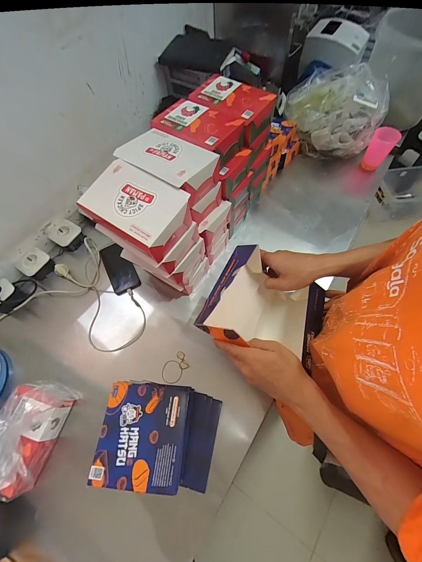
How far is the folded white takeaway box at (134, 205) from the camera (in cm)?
44.5
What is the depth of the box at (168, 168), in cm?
48.8
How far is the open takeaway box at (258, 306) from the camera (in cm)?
44.2
